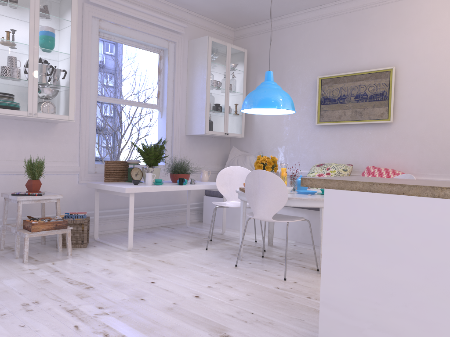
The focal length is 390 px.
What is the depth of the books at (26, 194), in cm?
352.5
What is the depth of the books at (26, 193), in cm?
352.5
